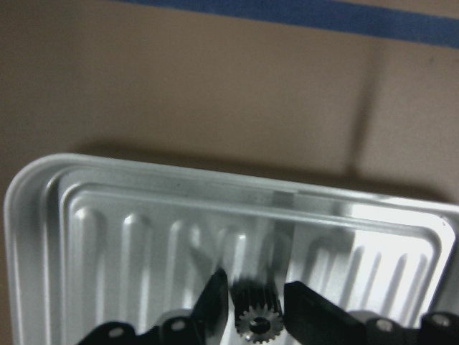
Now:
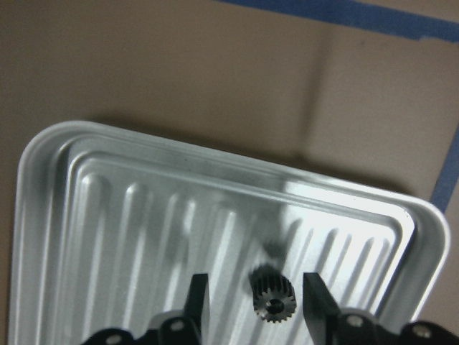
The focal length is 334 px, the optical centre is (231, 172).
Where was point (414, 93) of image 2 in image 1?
out of view
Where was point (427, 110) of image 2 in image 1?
out of view
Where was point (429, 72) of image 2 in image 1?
out of view
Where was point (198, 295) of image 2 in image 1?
on the gripper
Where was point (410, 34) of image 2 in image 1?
out of view
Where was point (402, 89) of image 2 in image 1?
out of view
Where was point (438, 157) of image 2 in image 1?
out of view
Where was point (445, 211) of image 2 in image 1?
out of view
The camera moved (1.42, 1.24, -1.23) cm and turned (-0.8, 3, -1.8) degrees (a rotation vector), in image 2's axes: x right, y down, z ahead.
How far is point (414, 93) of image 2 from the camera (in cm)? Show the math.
In image 1: out of view, so can't triangulate
Estimated depth: about 14.4 cm
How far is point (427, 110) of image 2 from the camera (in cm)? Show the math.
In image 1: out of view, so can't triangulate
Estimated depth: about 14.7 cm
